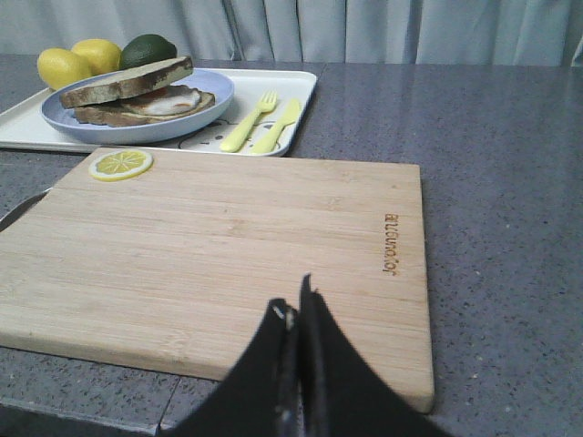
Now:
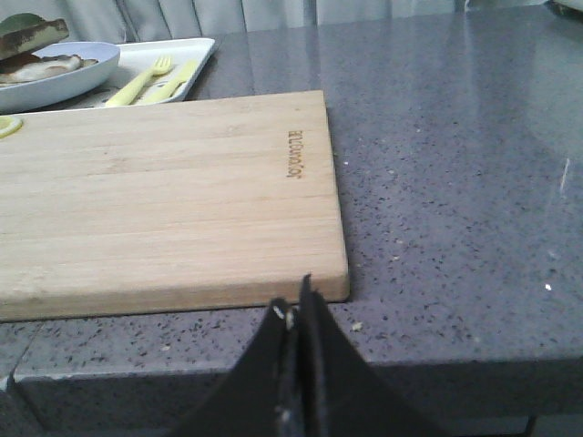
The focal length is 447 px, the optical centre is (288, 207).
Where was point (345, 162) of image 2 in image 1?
[434, 252]
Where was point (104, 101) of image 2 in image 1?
[217, 138]
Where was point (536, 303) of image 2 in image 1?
out of view
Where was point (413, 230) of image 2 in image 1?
[492, 347]
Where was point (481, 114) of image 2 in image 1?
[572, 215]
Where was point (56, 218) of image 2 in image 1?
[190, 279]
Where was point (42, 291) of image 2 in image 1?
[185, 357]
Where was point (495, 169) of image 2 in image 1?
[578, 290]
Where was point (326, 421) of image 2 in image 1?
on the gripper
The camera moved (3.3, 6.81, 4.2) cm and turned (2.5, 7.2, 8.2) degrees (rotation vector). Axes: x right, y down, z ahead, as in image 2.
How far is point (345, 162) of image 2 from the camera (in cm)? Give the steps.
In image 1: (434, 252)
Lens distortion: small
With the camera's turn undone = (434, 252) rotated by (-2.5, -7.2, -8.2) degrees = (381, 253)
Parallax in y = 253 - 162 = 91 px
Pixels from centre = 253 - 207 = 46 px
Depth = (focal length × move down - pixels from centre × move ahead) / parallax = (447 × 6.81 - 46 × 4.2) / 91 = (3044.07 - 193.2) / 91 = 2850.87 / 91 = 31.3 cm
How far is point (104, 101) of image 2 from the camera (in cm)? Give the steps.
In image 1: (217, 138)
Lens distortion: small
With the camera's turn undone = (217, 138) rotated by (-2.5, -7.2, -8.2) degrees = (151, 171)
Parallax in y = 171 - 101 = 70 px
Pixels from centre = 171 - 207 = -36 px
Depth = (focal length × move down - pixels from centre × move ahead) / parallax = (447 × 6.81 - (-36) × 4.2) / 70 = (3044.07 - (-151.2)) / 70 = 3195.27 / 70 = 45.6 cm
